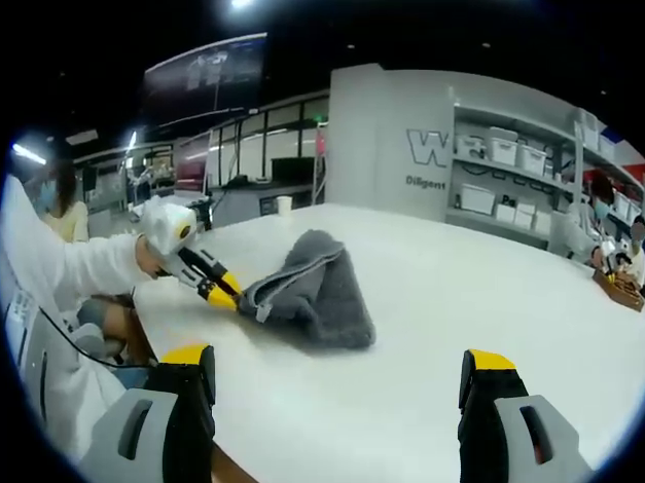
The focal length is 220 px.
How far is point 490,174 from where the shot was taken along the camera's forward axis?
1948 mm

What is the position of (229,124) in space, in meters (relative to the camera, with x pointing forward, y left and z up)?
(4.671, 2.402, 3.023)

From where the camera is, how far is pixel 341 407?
17.5cm

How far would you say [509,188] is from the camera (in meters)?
1.836

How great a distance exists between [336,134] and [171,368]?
3.179 metres

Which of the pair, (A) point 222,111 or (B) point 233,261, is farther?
(A) point 222,111

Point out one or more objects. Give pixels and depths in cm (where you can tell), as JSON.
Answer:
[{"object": "towel", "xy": [315, 284]}, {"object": "grey wall", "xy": [382, 150], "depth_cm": 264.1}, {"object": "brown tray", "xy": [618, 287]}, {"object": "small white cup", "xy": [284, 206], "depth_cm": 97.4}, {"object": "shelves", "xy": [505, 176], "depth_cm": 183.1}]

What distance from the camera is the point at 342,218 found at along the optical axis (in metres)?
0.988

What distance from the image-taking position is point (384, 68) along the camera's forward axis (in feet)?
7.315

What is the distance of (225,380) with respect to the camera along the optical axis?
0.641ft

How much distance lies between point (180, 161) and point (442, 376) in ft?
3.622

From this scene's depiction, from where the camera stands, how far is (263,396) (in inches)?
7.24

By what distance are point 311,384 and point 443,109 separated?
9.892 feet

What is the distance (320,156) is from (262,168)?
2107mm

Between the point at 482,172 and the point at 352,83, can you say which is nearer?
the point at 482,172

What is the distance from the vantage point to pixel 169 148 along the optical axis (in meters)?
3.907

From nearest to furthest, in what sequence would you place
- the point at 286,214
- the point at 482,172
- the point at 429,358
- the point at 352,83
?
the point at 429,358 → the point at 286,214 → the point at 482,172 → the point at 352,83

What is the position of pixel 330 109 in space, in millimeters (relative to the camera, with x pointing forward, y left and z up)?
(2741, -99, 1920)
